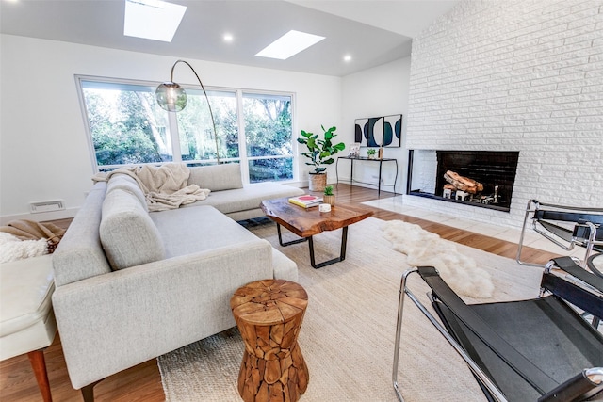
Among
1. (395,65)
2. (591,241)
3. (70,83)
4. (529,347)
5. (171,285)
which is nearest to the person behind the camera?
(529,347)

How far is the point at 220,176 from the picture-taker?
353 centimetres

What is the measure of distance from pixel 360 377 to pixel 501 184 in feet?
10.3

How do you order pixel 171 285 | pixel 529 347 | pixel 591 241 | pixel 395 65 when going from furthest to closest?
pixel 395 65 > pixel 591 241 > pixel 171 285 > pixel 529 347

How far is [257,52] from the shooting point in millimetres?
4203

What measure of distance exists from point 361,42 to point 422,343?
413 cm

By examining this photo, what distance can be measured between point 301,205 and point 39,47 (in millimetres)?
4121

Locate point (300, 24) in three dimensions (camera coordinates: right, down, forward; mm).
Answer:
(-18, -2292, 3320)

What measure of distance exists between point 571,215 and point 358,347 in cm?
174

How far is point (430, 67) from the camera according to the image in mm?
3740

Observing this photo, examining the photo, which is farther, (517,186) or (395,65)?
(395,65)

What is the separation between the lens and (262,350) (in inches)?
40.1

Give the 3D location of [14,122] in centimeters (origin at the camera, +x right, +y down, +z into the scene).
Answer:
(-379, -103, 339)

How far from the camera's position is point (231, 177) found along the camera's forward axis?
360 cm

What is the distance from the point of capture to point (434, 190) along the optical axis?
13.3ft

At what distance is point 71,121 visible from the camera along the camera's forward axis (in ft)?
12.1

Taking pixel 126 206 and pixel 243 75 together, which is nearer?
pixel 126 206

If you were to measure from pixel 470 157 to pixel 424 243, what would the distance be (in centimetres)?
165

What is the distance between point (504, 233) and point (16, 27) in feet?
20.5

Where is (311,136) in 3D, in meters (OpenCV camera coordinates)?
(0.21, -1.41, 5.57)

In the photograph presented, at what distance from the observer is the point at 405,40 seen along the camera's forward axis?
13.0ft

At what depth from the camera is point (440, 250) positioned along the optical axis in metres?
2.47

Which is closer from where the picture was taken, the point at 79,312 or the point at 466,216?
the point at 79,312
